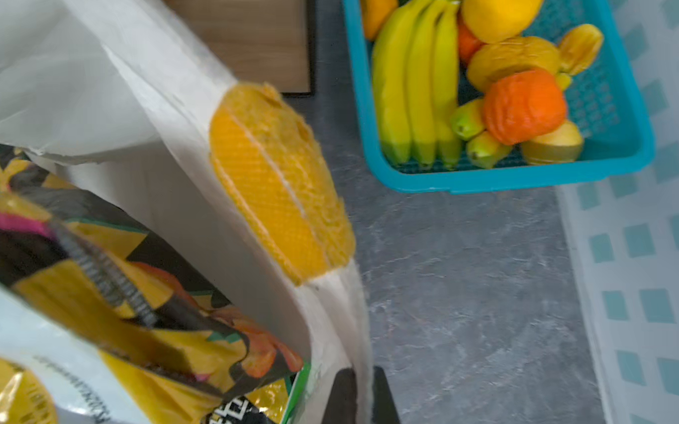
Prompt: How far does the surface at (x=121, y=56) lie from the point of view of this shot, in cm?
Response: about 8.0 cm

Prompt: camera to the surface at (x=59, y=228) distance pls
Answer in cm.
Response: about 9.8 cm

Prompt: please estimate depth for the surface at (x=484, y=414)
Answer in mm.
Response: about 315 mm

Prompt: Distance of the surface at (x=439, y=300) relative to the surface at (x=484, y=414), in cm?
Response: about 10.6 cm

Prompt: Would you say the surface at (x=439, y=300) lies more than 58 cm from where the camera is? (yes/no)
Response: no

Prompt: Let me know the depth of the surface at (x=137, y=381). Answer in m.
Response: about 0.090 m

